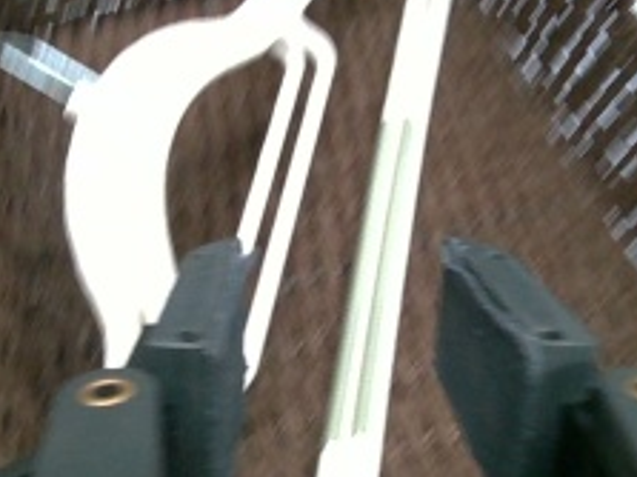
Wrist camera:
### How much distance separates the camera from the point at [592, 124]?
About 277 mm.

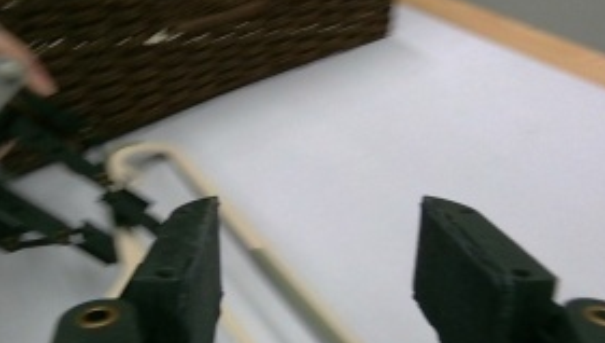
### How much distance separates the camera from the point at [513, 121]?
About 374 mm.

